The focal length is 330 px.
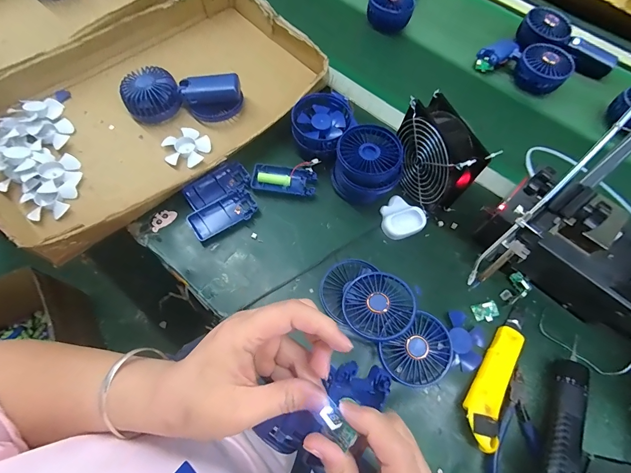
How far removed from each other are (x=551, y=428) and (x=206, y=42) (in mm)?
808

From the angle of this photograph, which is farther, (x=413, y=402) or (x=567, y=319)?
(x=567, y=319)

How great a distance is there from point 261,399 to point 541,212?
293 mm

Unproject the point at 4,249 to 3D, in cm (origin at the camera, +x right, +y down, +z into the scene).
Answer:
(-116.9, 5.3, 119.0)

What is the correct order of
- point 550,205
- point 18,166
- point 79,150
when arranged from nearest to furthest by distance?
point 550,205
point 18,166
point 79,150

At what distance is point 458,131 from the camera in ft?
1.377

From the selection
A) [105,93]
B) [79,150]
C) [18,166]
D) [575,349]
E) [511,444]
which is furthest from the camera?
[105,93]

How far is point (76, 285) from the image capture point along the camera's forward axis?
114.1 cm

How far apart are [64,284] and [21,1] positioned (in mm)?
853

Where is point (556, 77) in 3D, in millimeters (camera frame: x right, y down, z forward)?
(415, -273, 592)

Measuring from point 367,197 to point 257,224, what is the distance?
16.5cm

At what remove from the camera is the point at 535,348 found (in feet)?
1.345

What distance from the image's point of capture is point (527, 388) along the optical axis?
1.262ft

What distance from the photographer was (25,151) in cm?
46.1

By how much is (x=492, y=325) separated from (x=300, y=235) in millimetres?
275

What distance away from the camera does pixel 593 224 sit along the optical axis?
29.8 centimetres

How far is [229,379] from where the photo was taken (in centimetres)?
19.5

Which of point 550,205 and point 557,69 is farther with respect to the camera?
point 557,69

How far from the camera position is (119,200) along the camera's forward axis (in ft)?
1.550

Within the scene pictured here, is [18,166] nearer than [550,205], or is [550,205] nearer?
[550,205]

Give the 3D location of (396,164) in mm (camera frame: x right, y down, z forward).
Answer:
(107, -94, 444)

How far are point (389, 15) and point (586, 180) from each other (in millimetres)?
535

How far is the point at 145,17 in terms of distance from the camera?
57.7 centimetres
